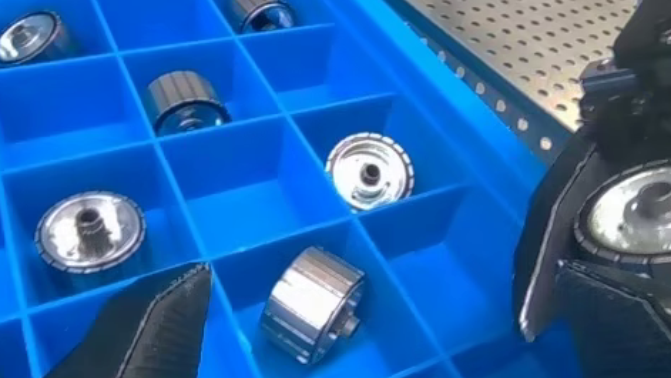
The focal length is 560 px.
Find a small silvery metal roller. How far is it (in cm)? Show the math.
Position in the image: (183, 100)
Endpoints: (147, 108), (215, 94)
Apparent span = sqrt((215 - 147)^2 + (108 - 94)^2) = 69 px
Physical span: about 2.7 cm
Depth = focal length * physical span / apparent span = 560 * 2.7 / 69 = 21.9 cm
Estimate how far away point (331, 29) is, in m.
0.265
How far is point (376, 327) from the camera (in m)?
0.190
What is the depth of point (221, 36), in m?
0.258
